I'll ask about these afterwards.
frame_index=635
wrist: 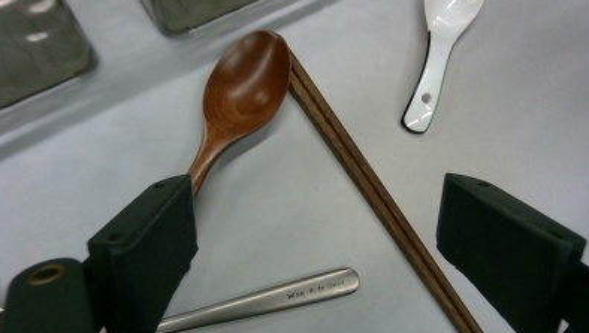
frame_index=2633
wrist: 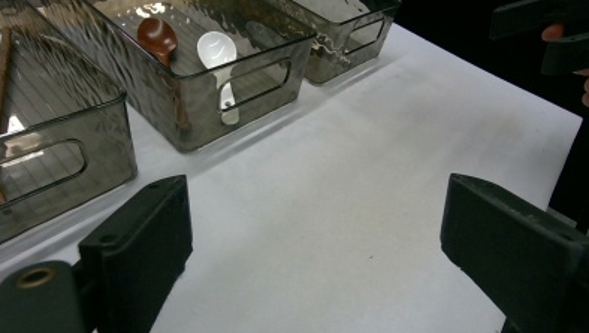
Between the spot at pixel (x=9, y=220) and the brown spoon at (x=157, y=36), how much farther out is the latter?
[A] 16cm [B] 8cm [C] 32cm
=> A
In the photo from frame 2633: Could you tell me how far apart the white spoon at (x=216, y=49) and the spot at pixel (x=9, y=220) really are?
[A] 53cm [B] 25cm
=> B
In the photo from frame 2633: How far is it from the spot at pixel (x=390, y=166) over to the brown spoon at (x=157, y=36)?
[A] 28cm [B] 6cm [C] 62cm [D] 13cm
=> A
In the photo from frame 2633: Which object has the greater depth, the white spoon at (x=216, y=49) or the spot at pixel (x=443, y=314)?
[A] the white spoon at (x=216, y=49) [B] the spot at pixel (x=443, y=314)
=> A
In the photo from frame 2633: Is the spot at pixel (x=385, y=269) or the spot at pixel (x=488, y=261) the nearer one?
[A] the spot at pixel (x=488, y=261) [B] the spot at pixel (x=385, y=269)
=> A
